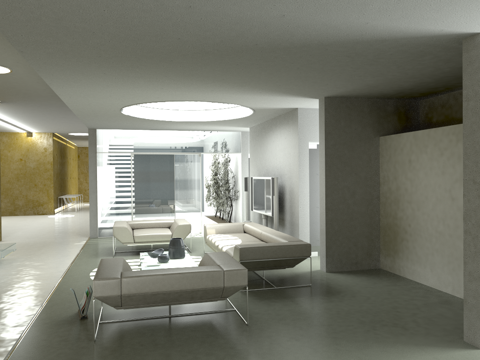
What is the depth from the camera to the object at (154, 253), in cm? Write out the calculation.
Opposite edges: (148, 255), (164, 250)
Real span across the line of sight ≈ 25.8 cm
Span in pixels = √((164 − 148)² + (255 − 250)²) = 17 px
Focal length ≈ 420 px
Depth = focal length × real span / span in pixels = 420 × 25.8 / 17 = 637.4 cm
